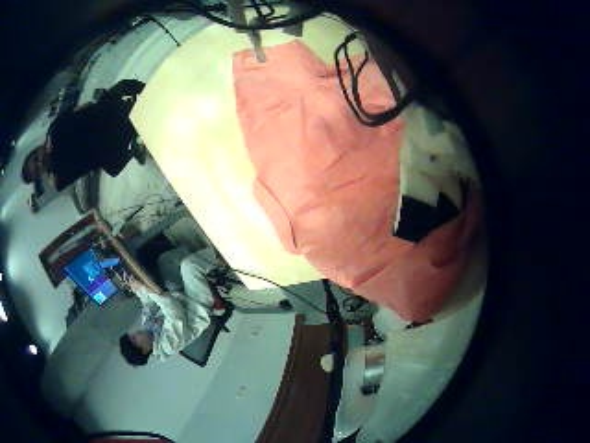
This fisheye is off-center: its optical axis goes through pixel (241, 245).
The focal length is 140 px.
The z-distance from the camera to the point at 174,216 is 1.12 m.
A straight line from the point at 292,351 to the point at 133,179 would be 2.88 m long.
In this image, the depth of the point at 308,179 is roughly 0.18 m.
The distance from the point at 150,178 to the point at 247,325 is 2.32 m.
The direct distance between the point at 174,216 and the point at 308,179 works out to 1.17 m.
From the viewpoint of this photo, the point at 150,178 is 1.33 m away.
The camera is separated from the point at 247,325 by 1.81 m.
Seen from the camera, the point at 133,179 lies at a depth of 1.45 m.
